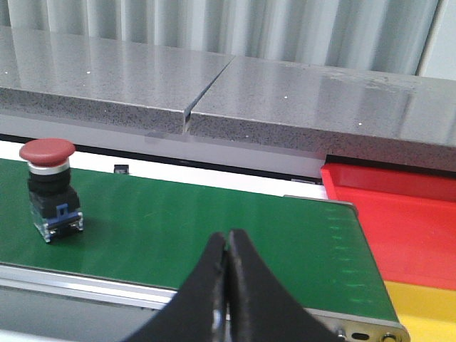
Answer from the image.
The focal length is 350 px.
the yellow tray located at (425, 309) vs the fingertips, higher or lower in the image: Lower
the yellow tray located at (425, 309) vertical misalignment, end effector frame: Down by 0.17 metres
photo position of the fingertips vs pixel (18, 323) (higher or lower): Higher
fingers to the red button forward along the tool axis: 0.14 metres
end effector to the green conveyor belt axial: 0.17 metres
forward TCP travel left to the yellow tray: 0.16 metres
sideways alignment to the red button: Left by 0.13 metres
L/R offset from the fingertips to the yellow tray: Right by 0.18 metres
